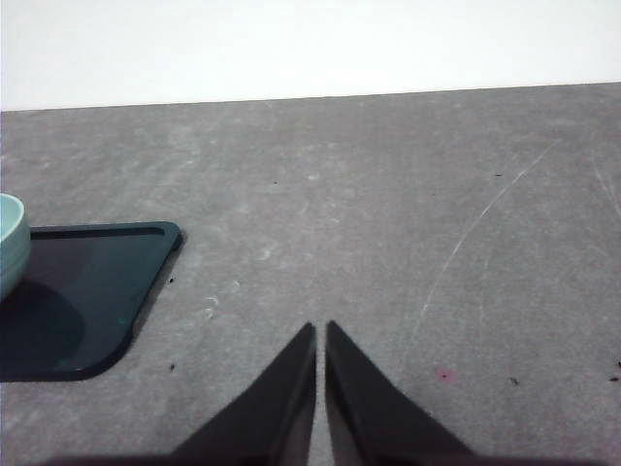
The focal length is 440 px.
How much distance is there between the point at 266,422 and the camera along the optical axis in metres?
0.074

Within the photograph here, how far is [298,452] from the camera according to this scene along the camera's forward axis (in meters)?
0.091

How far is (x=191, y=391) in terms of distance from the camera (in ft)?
0.811

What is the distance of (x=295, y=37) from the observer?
0.634 meters

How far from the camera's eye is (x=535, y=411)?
0.222m

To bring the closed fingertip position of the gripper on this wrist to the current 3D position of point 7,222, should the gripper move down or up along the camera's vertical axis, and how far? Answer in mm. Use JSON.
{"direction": "up", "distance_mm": 37}

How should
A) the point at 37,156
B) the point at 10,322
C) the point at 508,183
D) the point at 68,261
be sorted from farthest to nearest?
the point at 37,156 > the point at 508,183 > the point at 68,261 > the point at 10,322

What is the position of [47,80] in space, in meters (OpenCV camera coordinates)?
(-0.427, -0.239, 0.692)

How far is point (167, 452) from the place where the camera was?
217 millimetres

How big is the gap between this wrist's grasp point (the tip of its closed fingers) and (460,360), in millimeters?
157

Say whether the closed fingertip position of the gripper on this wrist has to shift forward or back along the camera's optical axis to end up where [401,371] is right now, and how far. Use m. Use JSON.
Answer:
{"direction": "forward", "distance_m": 0.124}

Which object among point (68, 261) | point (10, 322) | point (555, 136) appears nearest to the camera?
point (10, 322)

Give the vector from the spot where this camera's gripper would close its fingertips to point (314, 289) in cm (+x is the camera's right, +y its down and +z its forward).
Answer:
(-0.3, 1.2, 18.7)

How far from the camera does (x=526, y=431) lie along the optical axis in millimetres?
213

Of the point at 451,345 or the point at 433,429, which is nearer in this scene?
the point at 433,429

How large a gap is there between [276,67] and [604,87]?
18.79 inches

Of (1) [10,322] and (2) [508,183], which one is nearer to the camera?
(1) [10,322]

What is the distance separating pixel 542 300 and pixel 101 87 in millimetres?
691

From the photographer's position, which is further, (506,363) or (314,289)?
(314,289)

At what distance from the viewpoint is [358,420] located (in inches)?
2.96

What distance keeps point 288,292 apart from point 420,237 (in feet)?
0.390

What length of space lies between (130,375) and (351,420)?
220 mm

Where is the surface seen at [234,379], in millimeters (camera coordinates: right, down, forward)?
(-48, 85, 252)

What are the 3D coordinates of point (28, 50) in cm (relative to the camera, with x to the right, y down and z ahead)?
(-44.3, -27.7, 66.8)

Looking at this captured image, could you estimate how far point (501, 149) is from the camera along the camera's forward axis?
47.7cm

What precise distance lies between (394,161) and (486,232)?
153 mm

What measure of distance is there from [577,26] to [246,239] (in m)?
0.552
